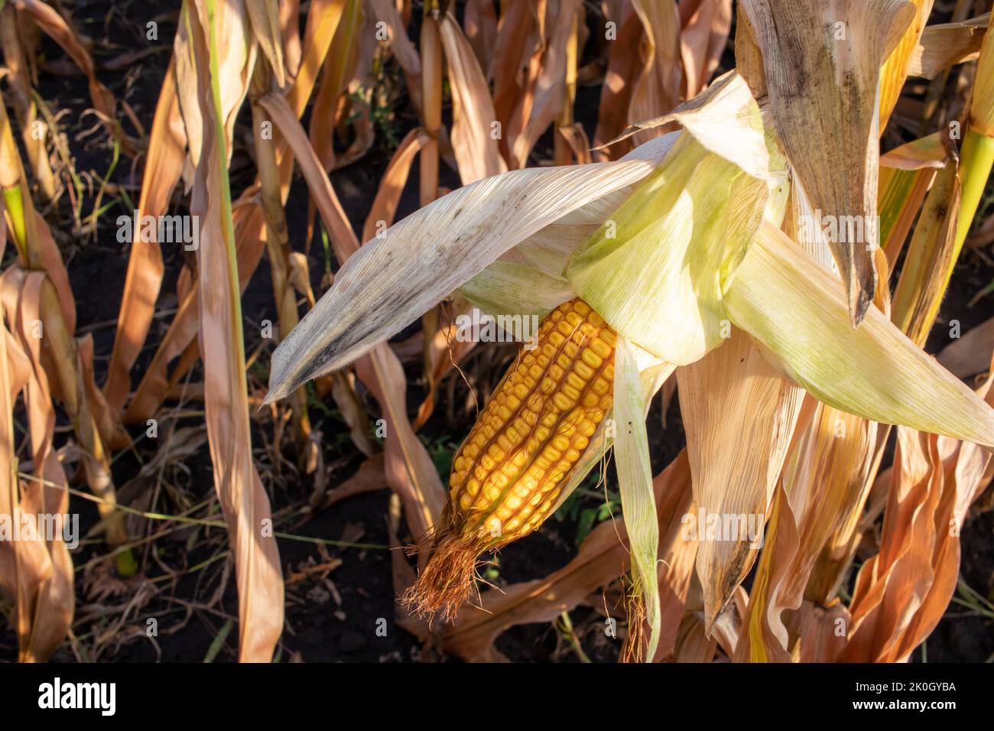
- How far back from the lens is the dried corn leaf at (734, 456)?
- 656 mm
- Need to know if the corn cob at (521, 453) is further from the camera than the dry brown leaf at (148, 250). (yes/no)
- No
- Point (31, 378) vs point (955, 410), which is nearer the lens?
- Point (955, 410)
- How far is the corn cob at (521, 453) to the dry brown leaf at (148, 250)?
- 427 mm
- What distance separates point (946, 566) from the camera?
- 812 mm
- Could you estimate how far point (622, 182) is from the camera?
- 581 mm
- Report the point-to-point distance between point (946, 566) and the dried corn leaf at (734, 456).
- 236 mm
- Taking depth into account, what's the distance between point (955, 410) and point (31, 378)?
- 606 mm
